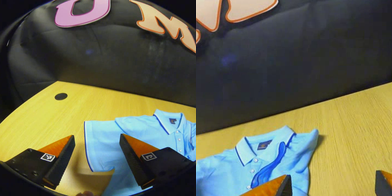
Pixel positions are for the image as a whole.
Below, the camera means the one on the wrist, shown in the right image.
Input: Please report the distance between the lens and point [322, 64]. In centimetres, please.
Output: 48.5 cm or so.
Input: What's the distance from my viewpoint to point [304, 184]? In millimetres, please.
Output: It's 274 mm away.
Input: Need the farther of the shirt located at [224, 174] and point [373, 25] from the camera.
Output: Point [373, 25].
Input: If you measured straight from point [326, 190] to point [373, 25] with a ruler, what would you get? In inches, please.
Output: Estimated: 18.9 in.
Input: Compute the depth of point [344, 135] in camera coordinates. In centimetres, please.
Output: I'd say 36.3 cm.
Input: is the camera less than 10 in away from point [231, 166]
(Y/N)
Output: N
